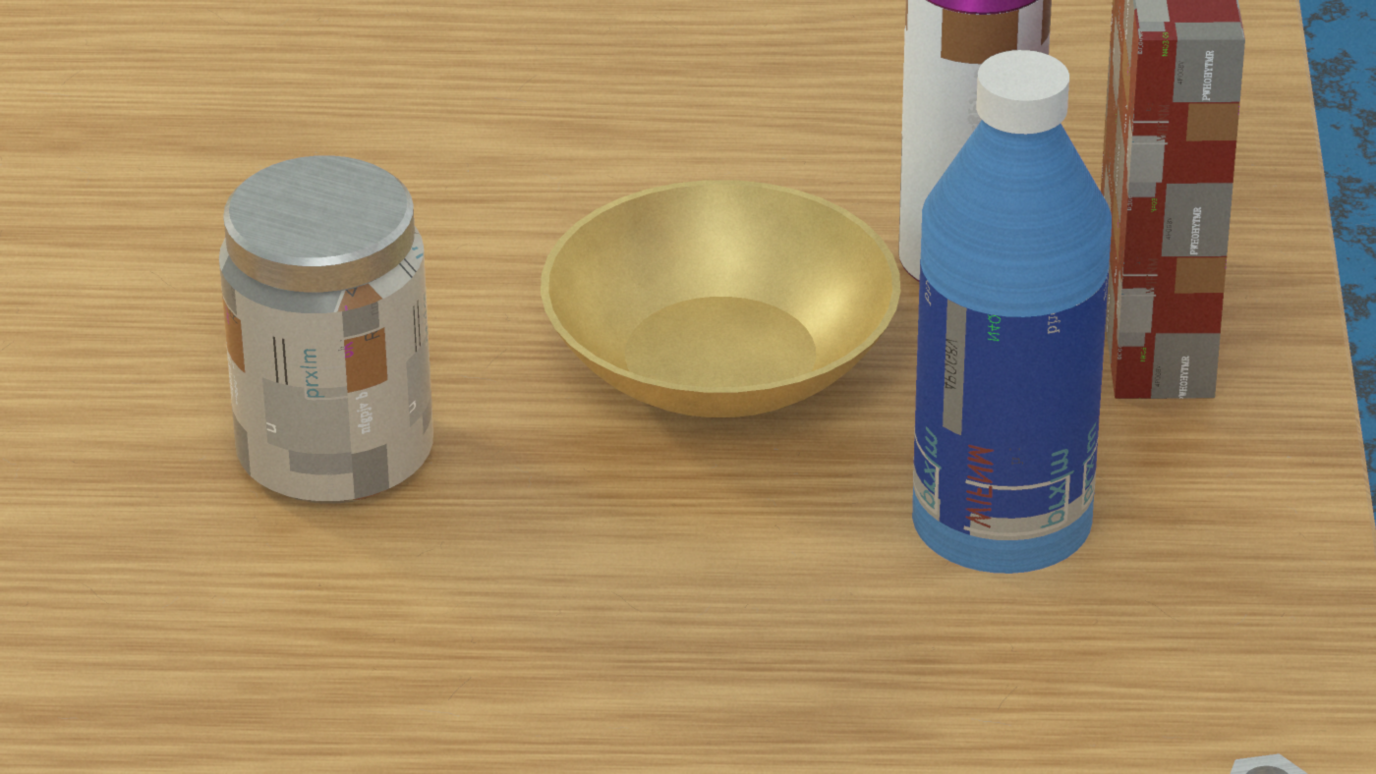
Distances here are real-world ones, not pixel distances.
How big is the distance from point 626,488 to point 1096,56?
1.104 feet

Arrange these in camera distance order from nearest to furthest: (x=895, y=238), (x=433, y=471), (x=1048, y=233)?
1. (x=1048, y=233)
2. (x=433, y=471)
3. (x=895, y=238)

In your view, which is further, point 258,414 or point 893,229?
point 893,229

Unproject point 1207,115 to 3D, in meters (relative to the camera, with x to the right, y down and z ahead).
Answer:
(0.181, -0.095, 1.532)

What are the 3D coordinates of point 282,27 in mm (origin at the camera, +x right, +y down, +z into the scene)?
(-167, -148, 1811)

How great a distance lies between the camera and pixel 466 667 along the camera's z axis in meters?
1.49

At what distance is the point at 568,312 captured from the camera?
1.61 metres

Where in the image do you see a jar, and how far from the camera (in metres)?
(326, 329), 1.509 metres

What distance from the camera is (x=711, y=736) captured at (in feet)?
4.80

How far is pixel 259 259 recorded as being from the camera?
150.1 centimetres

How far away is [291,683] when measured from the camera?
1.49 m

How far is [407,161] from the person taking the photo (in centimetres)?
173.3

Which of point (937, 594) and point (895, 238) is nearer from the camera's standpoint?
point (937, 594)

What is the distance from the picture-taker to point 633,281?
1647 mm

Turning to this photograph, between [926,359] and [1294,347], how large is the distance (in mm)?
198

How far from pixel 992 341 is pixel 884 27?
36.3 centimetres

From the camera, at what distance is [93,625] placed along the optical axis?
151.1cm

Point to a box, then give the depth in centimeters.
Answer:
[1170,191], 155.1 centimeters

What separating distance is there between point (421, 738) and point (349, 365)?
0.14 m
